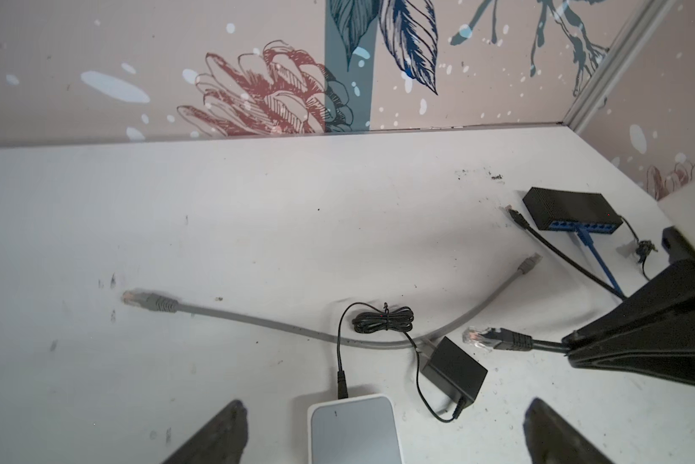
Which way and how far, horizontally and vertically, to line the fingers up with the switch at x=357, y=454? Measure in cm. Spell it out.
Two centimetres left / fourteen centimetres down.
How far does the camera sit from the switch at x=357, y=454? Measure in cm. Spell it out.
Twenty-one centimetres.
